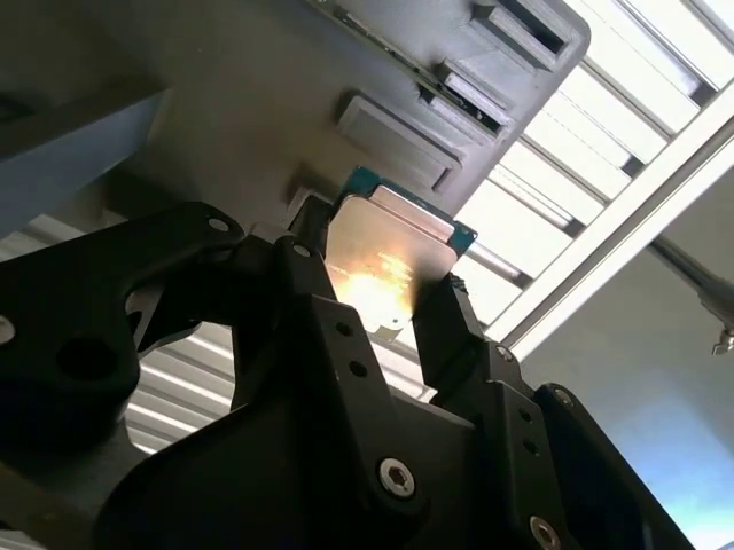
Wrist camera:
Locate the cpu and estimate the distance from the camera (centimetres).

[384, 258], 14.1 cm

How far apart are the surface at [709, 112] and the surface at [649, 372] in real space, point to point? Answer in a sentence.

The distance separating the surface at [709, 112] and the surface at [649, 372] is roughly 148.9 cm.

Is the gap between the camera and the surface at [399, 445] smaller than 20 cm? (yes/no)

yes

